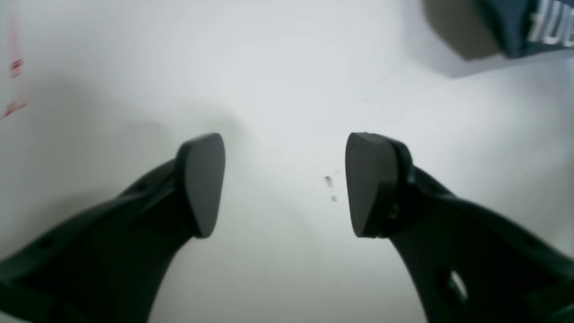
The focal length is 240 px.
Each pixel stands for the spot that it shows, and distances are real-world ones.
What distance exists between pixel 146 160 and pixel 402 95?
0.733 ft

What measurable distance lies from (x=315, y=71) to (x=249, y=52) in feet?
0.192

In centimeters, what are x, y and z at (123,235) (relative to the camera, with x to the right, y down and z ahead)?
(-4.3, 1.8, 6.2)

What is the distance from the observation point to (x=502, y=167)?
197 millimetres

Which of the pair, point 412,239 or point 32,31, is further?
point 32,31

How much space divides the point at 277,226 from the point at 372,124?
0.380ft

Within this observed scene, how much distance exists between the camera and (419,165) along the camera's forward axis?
200 mm

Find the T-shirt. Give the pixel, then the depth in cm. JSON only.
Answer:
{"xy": [515, 26], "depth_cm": 17.1}

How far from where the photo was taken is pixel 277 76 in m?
0.205

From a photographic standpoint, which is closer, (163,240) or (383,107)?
(163,240)

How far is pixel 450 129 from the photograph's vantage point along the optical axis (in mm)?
200

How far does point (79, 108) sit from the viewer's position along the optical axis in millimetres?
213

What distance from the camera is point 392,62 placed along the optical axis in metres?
0.201

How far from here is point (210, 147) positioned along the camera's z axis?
97 mm

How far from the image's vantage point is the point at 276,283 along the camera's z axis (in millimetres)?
203

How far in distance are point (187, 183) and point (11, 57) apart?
0.922ft

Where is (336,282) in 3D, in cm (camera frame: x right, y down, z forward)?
(3.7, 9.8, 20.0)
